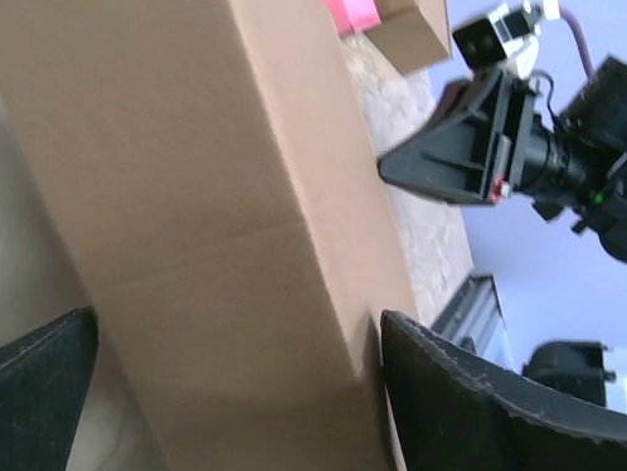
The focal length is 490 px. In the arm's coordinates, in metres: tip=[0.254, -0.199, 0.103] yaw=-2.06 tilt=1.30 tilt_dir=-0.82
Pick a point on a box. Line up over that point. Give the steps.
Box: at (285, 215)
Going straight down, the gripper lands at: (68, 340)
Error right in the picture ~ -0.028 m (measured in the arm's xy plane; from this camera angle, the point appears right of the landing spot)
Error up in the picture ~ 0.016 m
Picture right, in the arm's axes = (cos(yaw), sin(yaw)) = (cos(-2.06), sin(-2.06)) = (-0.470, -0.883)
Picture up, in the arm's axes = (-sin(yaw), cos(yaw)) = (0.883, -0.470)
Move = error right * picture right + error up * picture up = -0.028 * (-0.470, -0.883) + 0.016 * (0.883, -0.470) = (0.027, 0.017) m
New position = tip + move = (0.254, -0.199) + (0.027, 0.017) = (0.281, -0.182) m
Length of the move = sqrt(0.027**2 + 0.017**2) = 0.032 m
Lined up to begin with (within 0.02 m)? 0.032 >= 0.02, so no
